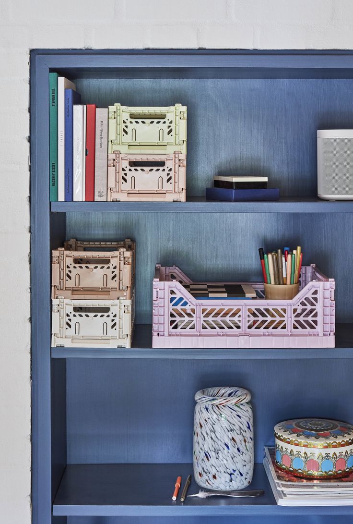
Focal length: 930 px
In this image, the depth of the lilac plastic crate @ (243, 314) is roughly 2.1m.
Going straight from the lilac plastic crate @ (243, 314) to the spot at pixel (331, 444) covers 0.4m.
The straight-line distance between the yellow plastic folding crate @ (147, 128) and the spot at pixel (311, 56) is 0.4m.
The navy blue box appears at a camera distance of 2.0m.
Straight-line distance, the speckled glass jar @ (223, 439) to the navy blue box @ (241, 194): 0.6m.
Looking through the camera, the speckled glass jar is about 2.1m away.
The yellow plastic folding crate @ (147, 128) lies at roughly 2.0m from the camera.
